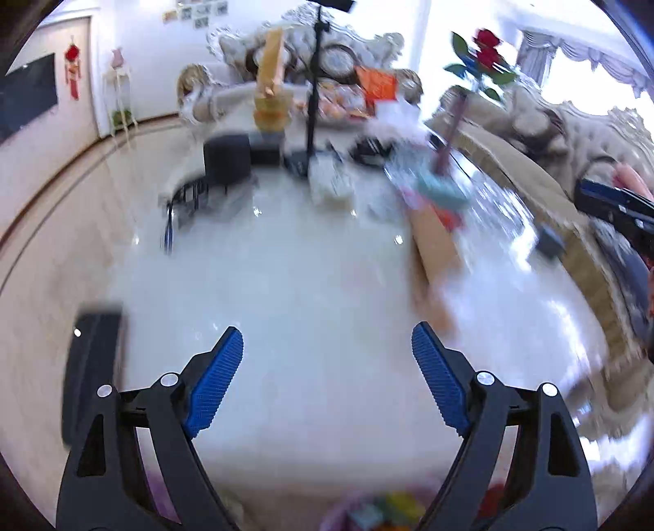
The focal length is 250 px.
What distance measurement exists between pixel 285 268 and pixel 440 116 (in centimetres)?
165.6

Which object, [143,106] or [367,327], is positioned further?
[143,106]

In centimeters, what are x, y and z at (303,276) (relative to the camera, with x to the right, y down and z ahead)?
(-2.3, 1.2, 25.3)

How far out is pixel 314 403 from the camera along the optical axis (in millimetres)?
168

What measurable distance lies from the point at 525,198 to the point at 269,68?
3.493ft

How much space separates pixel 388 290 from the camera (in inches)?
9.95

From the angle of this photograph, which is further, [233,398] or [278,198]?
[278,198]

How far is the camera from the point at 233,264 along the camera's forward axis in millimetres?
253

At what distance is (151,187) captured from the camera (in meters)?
1.223

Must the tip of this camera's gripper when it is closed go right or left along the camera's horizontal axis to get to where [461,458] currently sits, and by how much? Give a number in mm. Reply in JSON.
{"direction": "right", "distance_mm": 32}

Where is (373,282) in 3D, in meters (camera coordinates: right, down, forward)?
(0.049, 0.018, 0.257)

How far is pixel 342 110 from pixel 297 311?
2.091 feet

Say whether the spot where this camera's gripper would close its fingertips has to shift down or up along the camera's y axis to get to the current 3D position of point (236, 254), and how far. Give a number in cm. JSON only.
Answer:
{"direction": "up", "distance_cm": 4.7}

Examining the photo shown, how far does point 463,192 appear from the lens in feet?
1.110

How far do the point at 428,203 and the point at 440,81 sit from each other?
3.178 metres

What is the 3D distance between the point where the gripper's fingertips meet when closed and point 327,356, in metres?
0.077

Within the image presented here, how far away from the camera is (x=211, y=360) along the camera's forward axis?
0.269ft

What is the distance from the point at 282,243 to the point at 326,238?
0.053 m

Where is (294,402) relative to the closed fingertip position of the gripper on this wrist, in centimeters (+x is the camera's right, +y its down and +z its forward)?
(-2.4, 6.8, 3.6)

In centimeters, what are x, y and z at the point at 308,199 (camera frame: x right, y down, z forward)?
(-2.5, -9.4, 35.2)

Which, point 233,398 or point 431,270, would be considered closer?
point 233,398

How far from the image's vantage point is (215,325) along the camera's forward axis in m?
0.202

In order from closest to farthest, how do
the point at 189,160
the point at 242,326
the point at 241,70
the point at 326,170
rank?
the point at 242,326, the point at 326,170, the point at 189,160, the point at 241,70

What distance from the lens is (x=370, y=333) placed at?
21.6 centimetres

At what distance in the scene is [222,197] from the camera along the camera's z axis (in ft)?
1.109

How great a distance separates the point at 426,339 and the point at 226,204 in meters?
0.314

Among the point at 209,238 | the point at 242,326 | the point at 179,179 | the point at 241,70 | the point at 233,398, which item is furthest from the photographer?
the point at 241,70
